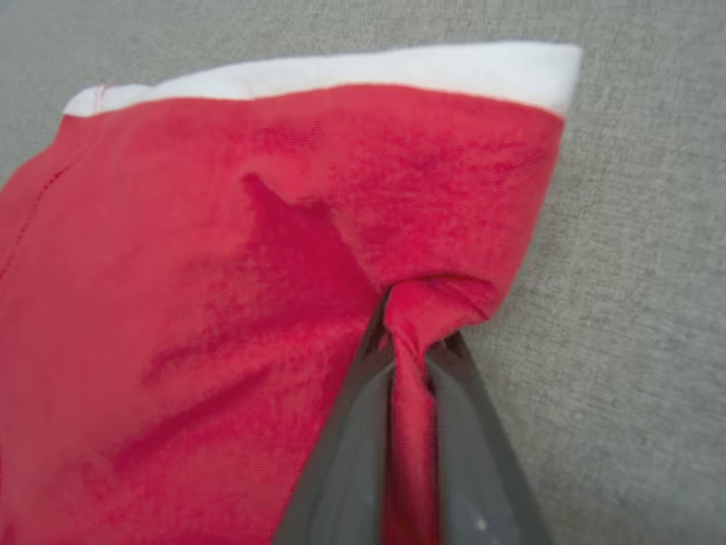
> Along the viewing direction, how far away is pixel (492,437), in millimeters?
60 mm
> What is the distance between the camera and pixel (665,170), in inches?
3 in
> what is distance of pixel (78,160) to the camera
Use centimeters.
12 cm
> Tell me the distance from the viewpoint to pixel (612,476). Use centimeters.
8 cm
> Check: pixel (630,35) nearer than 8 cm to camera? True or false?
False
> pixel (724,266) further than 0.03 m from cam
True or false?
True
